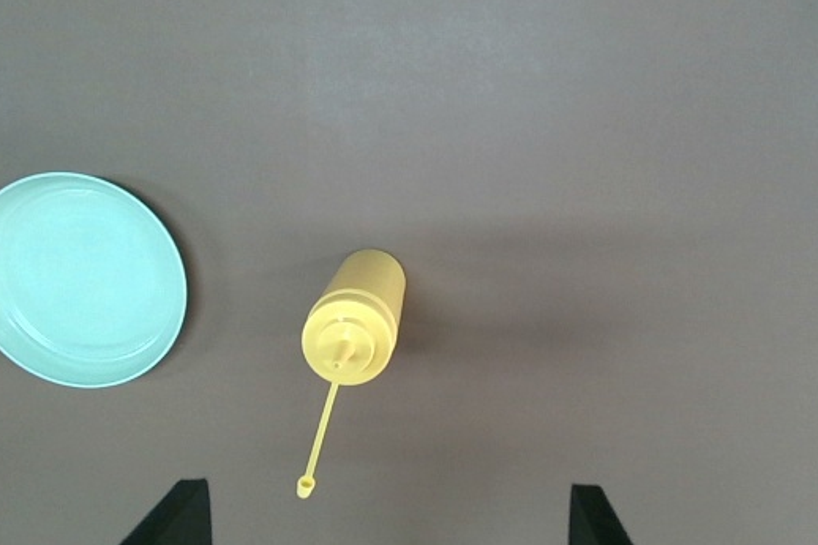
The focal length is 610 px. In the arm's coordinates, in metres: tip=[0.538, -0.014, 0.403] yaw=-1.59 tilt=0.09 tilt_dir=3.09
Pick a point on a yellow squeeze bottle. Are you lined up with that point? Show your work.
Yellow squeeze bottle: pixel (349, 330)
Spot straight below the gripper: (421, 248)
Gap right in the image: about -0.045 m
Gap up in the image: about -0.026 m
Image right, in the arm's axes = (cos(yaw), sin(yaw)) = (cos(-1.59), sin(-1.59)) = (-0.019, -1.000)
Image up, in the arm's axes = (-sin(yaw), cos(yaw)) = (1.000, -0.019)
Move = gap right * image right + gap up * image up = -0.045 * (-0.019, -1.000) + (-0.026) * (1.000, -0.019) = (-0.025, 0.045) m
New position = tip + move = (0.538, -0.014) + (-0.025, 0.045) = (0.513, 0.031) m
Length of the move = sqrt((-0.025)^2 + 0.045^2) = 0.051 m
Lined up (within 0.02 m)? 0.051 >= 0.02, so no
